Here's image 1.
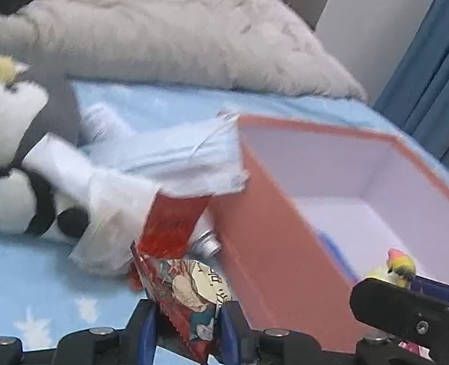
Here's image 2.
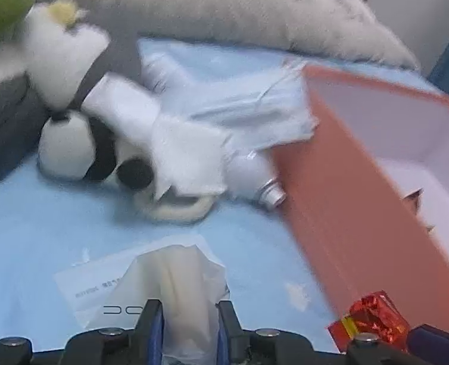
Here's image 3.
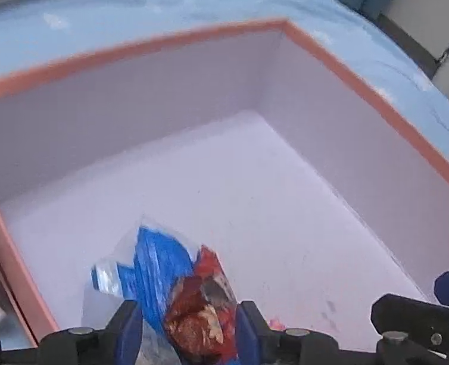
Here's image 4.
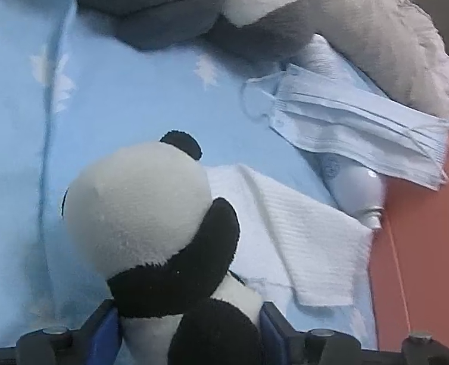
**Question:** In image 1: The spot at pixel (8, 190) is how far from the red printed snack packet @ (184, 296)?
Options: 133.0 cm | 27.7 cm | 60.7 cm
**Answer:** 27.7 cm

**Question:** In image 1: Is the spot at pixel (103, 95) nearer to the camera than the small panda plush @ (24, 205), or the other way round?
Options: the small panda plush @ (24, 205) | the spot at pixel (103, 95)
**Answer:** the small panda plush @ (24, 205)

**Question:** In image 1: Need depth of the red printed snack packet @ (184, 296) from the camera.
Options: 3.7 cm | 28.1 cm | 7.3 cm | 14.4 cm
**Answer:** 14.4 cm

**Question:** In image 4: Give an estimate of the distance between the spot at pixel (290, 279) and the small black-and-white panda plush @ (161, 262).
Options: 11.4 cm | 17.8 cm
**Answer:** 17.8 cm

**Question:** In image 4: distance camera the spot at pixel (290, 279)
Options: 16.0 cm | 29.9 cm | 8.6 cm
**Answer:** 29.9 cm

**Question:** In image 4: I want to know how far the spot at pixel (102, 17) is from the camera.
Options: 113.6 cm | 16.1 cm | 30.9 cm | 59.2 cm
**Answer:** 30.9 cm

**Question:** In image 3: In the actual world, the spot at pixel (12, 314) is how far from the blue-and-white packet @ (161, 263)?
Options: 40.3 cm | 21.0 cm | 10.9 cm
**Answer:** 10.9 cm

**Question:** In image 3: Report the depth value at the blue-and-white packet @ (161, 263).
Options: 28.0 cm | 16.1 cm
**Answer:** 28.0 cm

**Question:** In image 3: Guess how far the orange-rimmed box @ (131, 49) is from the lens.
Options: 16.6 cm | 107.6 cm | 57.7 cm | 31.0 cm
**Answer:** 31.0 cm

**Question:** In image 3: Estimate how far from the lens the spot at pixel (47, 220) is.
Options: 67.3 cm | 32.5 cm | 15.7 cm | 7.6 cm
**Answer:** 32.5 cm

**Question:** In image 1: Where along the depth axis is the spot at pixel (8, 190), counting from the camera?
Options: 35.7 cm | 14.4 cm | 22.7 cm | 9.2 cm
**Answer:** 35.7 cm

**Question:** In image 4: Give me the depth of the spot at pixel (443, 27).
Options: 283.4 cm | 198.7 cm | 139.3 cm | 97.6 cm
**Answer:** 198.7 cm

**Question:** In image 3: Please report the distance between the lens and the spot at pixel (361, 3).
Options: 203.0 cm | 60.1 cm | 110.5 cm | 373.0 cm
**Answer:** 203.0 cm

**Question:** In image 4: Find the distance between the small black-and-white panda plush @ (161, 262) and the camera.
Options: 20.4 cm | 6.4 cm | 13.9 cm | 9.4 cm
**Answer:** 13.9 cm

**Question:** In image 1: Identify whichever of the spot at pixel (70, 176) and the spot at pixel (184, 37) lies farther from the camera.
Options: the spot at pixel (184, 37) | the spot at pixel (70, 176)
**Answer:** the spot at pixel (184, 37)

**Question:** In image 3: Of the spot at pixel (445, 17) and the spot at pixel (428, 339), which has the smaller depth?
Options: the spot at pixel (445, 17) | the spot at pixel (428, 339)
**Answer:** the spot at pixel (428, 339)

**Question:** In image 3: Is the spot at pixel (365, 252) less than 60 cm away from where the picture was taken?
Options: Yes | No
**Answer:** Yes

